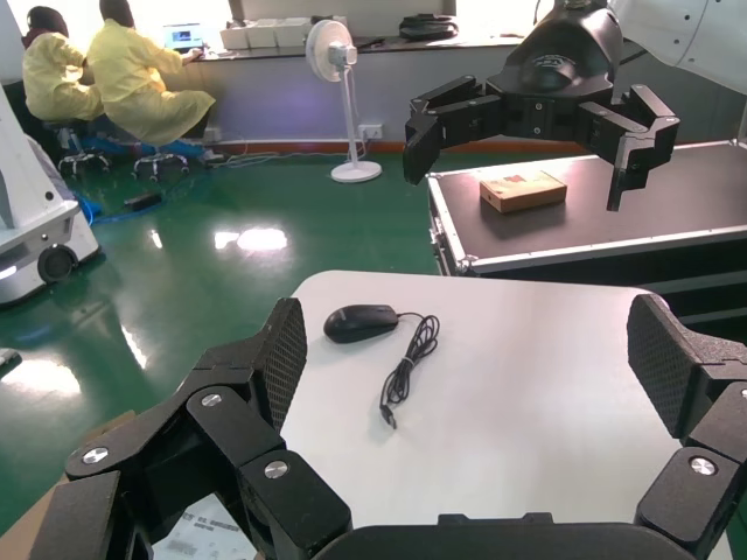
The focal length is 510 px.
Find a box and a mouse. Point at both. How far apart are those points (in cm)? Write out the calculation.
Box: at (512, 193), depth ~ 162.3 cm
Mouse: at (357, 323), depth ~ 72.1 cm
Difference across the image ~ 50.4 cm
Depth difference = 162.3 - 72.1 = 90.2 cm
Straight-line distance = sqrt(difference across the image**2 + depth difference**2) = sqrt(50.4**2 + 90.2**2) = 103.3 cm
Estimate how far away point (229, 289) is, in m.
2.294
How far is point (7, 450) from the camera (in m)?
1.540
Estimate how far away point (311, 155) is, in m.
3.810
